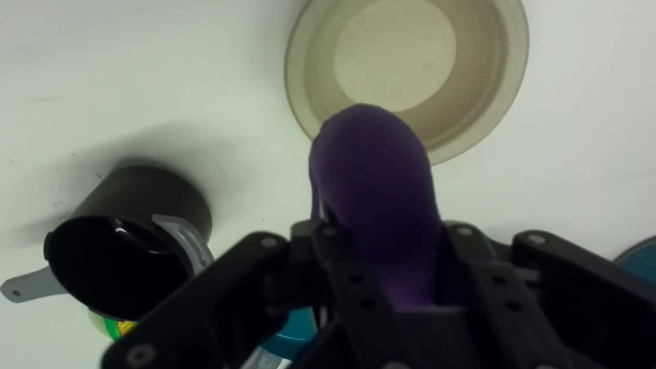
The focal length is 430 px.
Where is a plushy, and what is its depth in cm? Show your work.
Position in the image: (371, 164)
Edge pixels: (333, 215), (434, 196)
Apparent size = sqrt((434 - 333)^2 + (215 - 196)^2) = 103 px
True size: about 3.5 cm
Distance = focal length * true size / apparent size = 430 * 3.5 / 103 = 14.6 cm
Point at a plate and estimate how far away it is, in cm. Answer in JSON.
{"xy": [394, 54], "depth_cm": 31.4}
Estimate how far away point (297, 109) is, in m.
0.304
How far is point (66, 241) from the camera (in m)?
0.337
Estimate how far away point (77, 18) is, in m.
0.315
